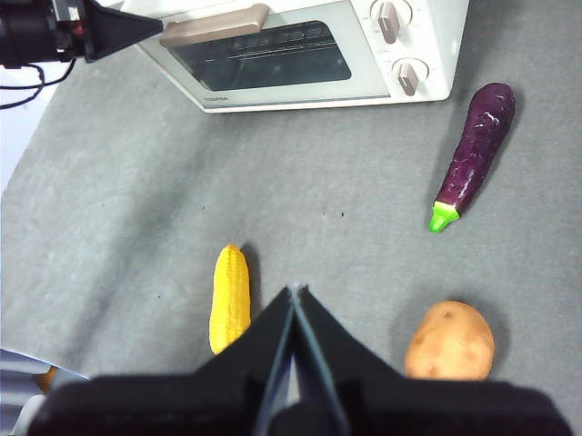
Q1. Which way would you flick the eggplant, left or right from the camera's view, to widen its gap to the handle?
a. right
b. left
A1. a. right

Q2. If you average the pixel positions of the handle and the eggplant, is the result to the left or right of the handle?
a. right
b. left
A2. a. right

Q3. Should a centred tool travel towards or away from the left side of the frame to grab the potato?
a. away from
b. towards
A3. a. away from

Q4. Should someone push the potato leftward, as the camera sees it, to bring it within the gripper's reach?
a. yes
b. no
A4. a. yes

